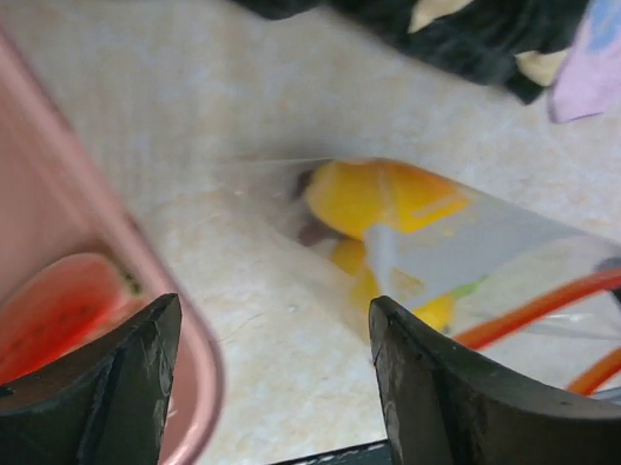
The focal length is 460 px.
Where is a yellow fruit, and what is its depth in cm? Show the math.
Pixel: (352, 196)
Edges: (308, 201), (466, 196)
Apparent size = sqrt((466 - 308)^2 + (201 - 196)^2) = 158 px
True size ≈ 11.2 cm
Distance = focal length * true size / apparent size = 460 * 11.2 / 158 = 32.6 cm
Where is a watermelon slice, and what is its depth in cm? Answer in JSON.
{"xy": [83, 296], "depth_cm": 30.0}
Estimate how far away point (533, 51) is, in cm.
41.3
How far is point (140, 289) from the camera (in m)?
0.304
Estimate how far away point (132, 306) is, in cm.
29.4
